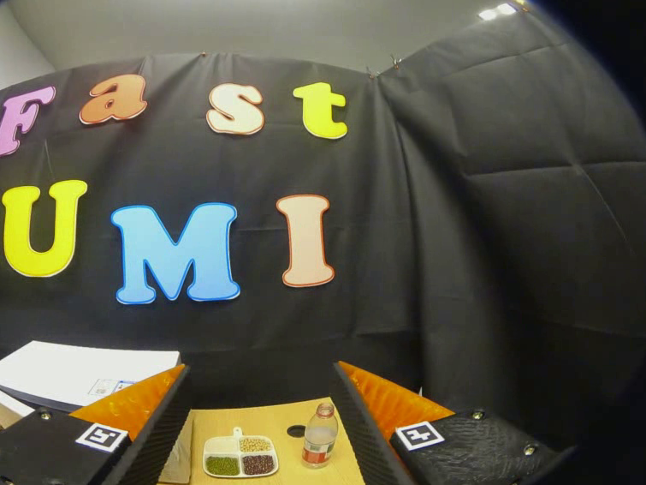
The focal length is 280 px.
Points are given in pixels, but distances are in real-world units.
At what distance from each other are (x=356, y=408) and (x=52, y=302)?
82.2 cm

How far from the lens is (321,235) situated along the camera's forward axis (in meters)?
0.81

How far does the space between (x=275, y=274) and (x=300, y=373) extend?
1.183 feet

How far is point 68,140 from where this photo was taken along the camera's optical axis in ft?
1.57

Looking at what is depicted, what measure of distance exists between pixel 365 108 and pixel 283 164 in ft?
1.47

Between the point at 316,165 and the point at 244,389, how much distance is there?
809 mm

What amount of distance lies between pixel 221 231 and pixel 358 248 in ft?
1.36

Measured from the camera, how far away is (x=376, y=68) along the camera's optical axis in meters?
0.99

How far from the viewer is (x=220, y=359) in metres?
0.66

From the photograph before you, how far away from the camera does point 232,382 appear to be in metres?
0.67

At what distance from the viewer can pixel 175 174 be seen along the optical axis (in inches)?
25.87

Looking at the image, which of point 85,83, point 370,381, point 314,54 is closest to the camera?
point 370,381

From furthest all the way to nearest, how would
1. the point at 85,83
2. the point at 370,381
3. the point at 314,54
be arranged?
1. the point at 314,54
2. the point at 85,83
3. the point at 370,381

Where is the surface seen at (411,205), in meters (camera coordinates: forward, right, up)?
(0.848, 0.290, 0.136)

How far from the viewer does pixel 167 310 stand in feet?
2.02

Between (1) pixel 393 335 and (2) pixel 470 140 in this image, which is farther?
(1) pixel 393 335

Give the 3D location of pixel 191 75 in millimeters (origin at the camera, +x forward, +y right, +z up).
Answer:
(701, -410, 676)

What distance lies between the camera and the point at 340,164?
862 millimetres

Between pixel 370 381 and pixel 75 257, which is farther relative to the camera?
pixel 75 257

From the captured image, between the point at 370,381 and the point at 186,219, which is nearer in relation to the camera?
the point at 370,381

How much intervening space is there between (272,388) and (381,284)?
1.611 ft

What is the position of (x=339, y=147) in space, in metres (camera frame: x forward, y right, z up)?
(0.870, 0.067, 0.358)

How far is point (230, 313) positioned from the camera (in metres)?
0.69
